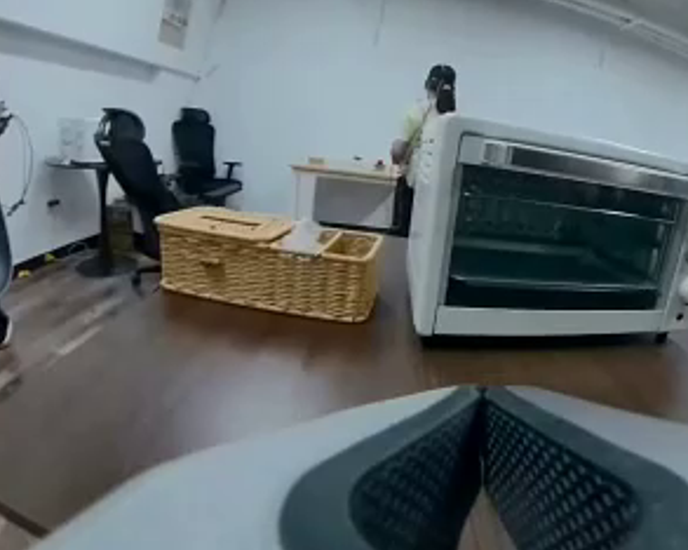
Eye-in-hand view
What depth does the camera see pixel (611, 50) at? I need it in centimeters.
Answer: Pixel (611, 50) has a depth from the camera of 268.2 cm.
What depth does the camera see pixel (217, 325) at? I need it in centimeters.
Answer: Pixel (217, 325) has a depth from the camera of 46.1 cm.
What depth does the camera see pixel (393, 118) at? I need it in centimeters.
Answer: Pixel (393, 118) has a depth from the camera of 346.0 cm.
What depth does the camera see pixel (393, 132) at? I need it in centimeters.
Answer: Pixel (393, 132) has a depth from the camera of 350.7 cm.
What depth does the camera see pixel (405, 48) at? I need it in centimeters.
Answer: Pixel (405, 48) has a depth from the camera of 320.0 cm.
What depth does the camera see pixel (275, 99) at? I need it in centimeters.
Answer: Pixel (275, 99) has a depth from the camera of 361.8 cm.
